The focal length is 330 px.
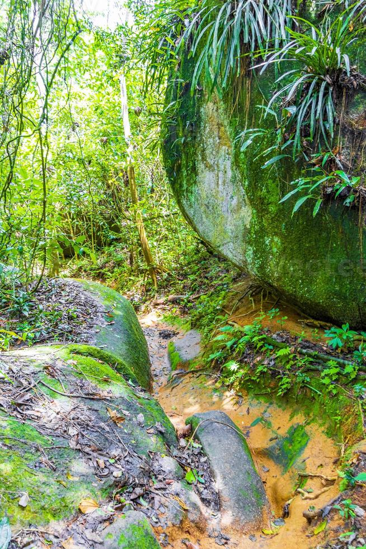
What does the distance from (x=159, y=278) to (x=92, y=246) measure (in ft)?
7.64

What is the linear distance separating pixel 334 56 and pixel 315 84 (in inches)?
11.3

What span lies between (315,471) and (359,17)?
406 centimetres

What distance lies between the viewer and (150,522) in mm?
1950

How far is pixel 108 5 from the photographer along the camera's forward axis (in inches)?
154

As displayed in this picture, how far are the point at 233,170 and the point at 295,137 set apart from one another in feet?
3.45

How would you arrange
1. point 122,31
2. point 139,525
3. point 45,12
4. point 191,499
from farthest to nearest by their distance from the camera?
point 122,31
point 45,12
point 191,499
point 139,525

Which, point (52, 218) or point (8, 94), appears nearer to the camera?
point (8, 94)

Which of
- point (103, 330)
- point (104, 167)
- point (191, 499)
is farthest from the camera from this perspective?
point (104, 167)

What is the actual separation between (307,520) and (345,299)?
204cm

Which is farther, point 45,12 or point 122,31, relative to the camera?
point 122,31

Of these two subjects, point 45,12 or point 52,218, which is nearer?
point 45,12

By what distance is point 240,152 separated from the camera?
13.5 ft

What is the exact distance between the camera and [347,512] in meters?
1.95

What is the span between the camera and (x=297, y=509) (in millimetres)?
2393

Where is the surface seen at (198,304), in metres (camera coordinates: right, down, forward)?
(0.32, 0.61, 6.64)

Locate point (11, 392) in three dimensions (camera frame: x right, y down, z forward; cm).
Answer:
(-124, 85, 236)

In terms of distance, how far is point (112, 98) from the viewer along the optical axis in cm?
895

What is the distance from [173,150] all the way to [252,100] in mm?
1483

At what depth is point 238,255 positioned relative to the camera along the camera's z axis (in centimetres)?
439

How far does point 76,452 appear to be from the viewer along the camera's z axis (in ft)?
7.02

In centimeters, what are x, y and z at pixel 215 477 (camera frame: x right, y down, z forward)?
(26, 160, 258)

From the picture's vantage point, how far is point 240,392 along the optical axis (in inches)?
153
